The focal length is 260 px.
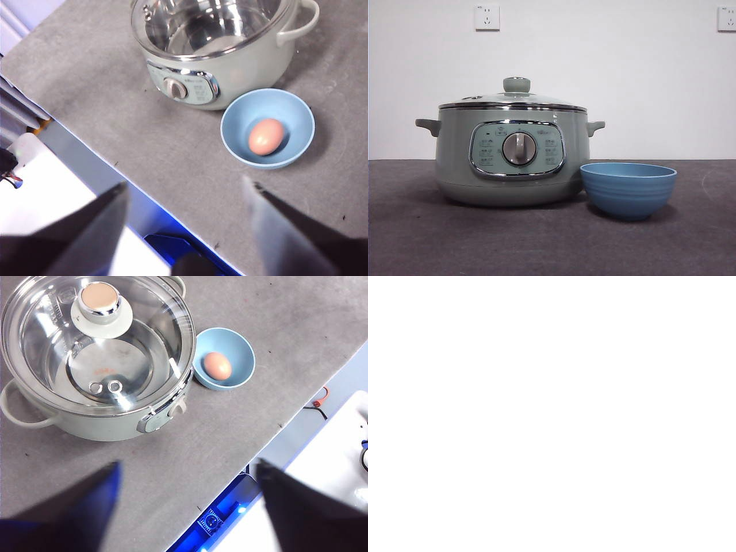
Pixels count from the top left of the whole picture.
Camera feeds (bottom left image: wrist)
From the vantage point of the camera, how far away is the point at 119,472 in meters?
0.424

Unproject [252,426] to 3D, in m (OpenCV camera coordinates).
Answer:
(0.120, 0.023, 0.490)

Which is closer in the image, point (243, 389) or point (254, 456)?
point (254, 456)

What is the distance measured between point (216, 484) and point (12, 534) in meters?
0.403

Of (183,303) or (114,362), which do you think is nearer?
(183,303)

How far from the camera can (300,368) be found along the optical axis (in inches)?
21.67

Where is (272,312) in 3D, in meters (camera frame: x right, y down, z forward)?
(0.189, -0.228, 0.587)

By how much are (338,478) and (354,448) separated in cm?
7.9

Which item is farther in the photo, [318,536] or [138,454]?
[138,454]

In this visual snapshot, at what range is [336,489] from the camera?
502 mm

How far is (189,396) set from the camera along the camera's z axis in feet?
1.597

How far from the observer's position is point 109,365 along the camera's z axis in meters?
0.443

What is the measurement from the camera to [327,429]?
553 mm

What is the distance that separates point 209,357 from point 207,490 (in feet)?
0.790

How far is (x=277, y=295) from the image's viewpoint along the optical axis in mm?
605

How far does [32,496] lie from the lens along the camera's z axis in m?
0.391

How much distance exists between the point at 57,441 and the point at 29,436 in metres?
0.043

